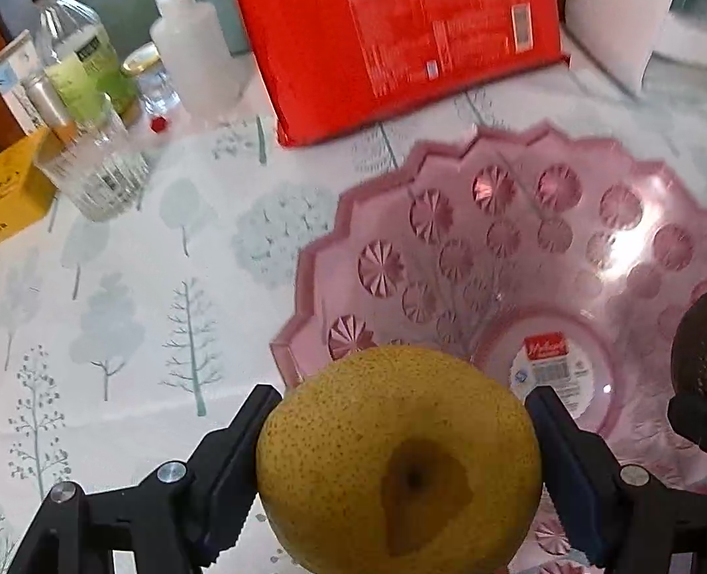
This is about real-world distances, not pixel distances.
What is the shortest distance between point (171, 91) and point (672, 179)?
437 mm

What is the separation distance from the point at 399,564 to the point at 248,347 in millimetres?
188

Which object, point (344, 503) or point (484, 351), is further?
point (484, 351)

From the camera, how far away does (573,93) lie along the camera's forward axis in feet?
1.056

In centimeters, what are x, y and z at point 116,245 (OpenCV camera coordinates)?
(-19.9, -3.4, 29.7)

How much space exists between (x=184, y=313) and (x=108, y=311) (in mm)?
73

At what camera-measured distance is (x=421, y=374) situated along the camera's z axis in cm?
9.0

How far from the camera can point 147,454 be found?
22.0 cm

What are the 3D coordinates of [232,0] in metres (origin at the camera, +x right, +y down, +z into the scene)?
(-0.147, -0.321, 0.363)

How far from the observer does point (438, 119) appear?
1.037ft

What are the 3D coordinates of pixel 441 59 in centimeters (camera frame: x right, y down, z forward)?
(6.4, -17.7, 27.5)

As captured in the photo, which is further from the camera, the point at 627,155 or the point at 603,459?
the point at 627,155

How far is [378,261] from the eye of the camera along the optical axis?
0.678 ft

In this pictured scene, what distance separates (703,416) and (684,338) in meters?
0.033

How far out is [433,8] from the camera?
0.807ft

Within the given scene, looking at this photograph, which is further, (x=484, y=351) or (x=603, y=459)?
(x=484, y=351)

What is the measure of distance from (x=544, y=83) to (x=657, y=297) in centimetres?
24.5

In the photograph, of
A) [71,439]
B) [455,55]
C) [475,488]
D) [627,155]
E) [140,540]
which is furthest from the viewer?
[455,55]

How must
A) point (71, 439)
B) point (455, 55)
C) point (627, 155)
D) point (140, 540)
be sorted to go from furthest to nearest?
point (455, 55) > point (71, 439) > point (627, 155) > point (140, 540)

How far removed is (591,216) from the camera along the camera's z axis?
0.725ft

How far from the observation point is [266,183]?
0.994 ft

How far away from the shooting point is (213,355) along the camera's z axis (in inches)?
9.67

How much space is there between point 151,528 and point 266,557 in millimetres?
167
